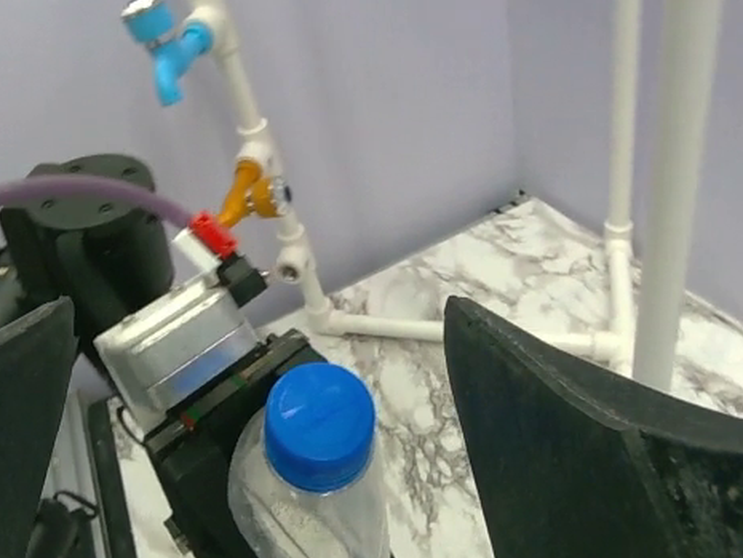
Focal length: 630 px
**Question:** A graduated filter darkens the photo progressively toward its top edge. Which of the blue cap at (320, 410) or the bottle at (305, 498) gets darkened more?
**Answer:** The blue cap

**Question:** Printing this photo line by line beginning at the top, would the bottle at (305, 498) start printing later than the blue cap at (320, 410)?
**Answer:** Yes

